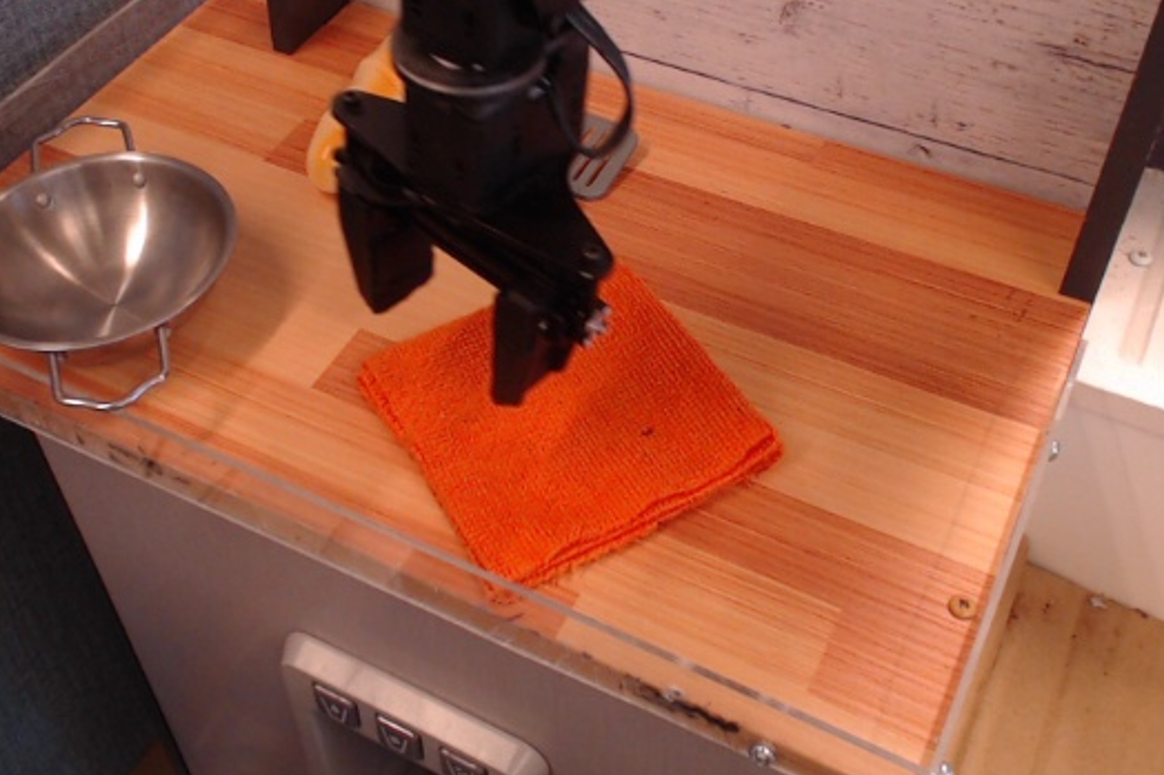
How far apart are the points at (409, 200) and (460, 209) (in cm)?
3.4
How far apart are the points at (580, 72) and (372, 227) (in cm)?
8.2
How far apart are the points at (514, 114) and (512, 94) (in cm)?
0.7
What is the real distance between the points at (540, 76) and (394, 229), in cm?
8.6
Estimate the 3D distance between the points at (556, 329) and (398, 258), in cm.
7.1
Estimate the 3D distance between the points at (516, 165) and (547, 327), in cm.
4.5
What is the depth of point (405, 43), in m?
0.34
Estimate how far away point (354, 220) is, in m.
0.40
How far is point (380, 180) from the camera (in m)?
0.40
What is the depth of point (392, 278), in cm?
42.4
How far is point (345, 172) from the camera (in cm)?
39.5
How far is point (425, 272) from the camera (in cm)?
43.7
